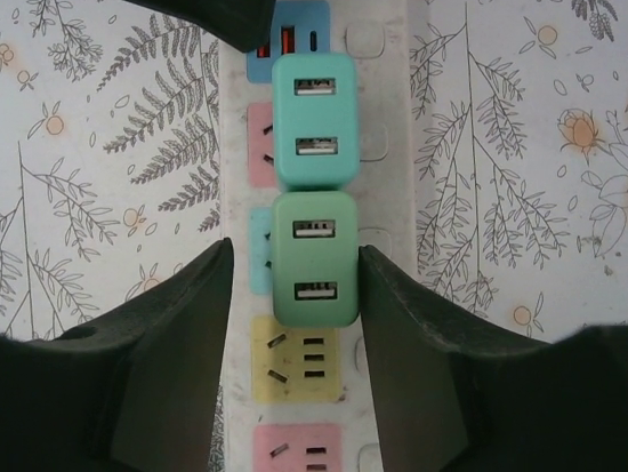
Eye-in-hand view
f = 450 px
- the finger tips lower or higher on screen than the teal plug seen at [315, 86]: lower
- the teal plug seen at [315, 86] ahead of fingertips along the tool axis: 3 centimeters
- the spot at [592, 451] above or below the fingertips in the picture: below
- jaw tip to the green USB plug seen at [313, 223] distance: 2 centimeters
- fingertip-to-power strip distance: 7 centimeters
